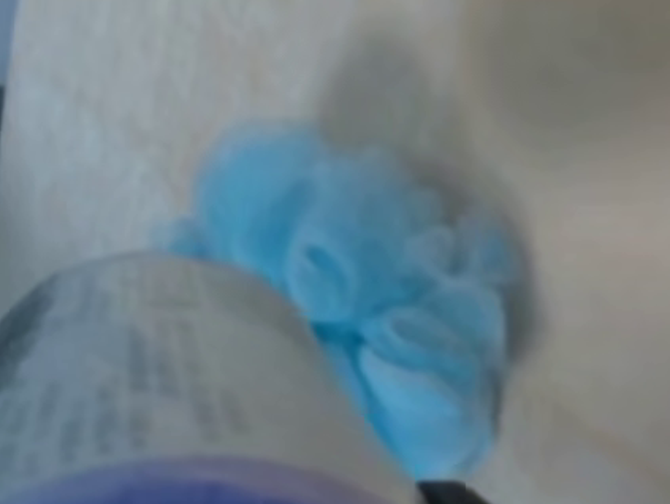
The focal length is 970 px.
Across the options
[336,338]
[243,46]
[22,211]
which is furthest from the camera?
[22,211]

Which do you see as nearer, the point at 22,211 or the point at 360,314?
the point at 360,314

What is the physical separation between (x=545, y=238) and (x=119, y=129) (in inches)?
16.06

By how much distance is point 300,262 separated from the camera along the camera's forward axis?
1.008 ft

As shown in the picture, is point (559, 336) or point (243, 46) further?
point (243, 46)

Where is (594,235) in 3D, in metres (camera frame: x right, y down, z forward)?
(0.090, -0.006, 0.334)

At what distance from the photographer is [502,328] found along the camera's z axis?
1.095ft

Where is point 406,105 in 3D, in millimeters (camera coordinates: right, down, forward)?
(31, -64, 429)

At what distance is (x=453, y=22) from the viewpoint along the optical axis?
40.2 cm

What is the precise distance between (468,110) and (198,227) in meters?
0.13

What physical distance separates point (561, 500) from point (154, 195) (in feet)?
1.24

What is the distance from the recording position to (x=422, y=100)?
1.375ft

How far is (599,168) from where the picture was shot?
0.33 metres

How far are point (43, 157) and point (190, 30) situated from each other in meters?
0.26

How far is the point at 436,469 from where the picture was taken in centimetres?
31.3

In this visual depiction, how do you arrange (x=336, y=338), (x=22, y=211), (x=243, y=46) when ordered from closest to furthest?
1. (x=336, y=338)
2. (x=243, y=46)
3. (x=22, y=211)

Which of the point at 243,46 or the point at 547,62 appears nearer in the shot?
the point at 547,62

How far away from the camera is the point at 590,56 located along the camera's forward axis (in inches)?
13.29

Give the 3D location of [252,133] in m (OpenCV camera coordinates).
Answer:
(-0.027, -0.039, 0.328)

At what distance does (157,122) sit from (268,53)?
0.448ft

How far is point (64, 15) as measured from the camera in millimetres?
780

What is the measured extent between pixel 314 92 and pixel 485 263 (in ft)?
0.59

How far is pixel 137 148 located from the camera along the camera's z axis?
664 millimetres
